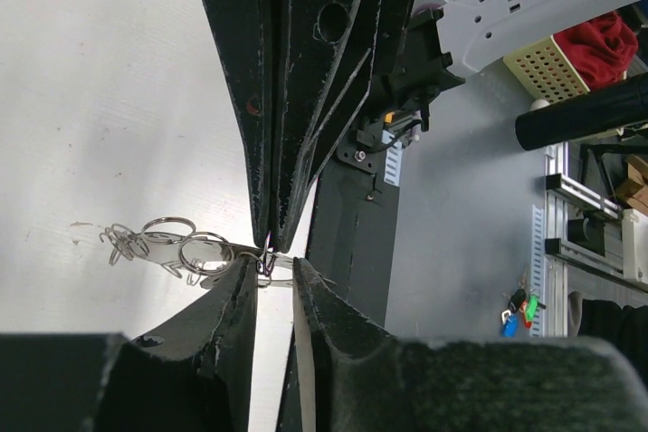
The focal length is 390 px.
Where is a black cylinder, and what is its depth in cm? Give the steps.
Pixel: (621, 105)
Edges: (583, 95), (596, 133)
Size in the image = √((596 - 583)² + (133 - 95)²) = 40 px
Actual size ≈ 6.5 cm
Distance from the camera = focal length · actual size / size in the image = 390 · 6.5 / 40 = 63.4 cm
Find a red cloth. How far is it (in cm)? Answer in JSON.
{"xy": [599, 43], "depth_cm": 69.3}
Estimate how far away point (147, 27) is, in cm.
39.7
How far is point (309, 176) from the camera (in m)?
0.16
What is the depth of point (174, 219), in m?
0.38
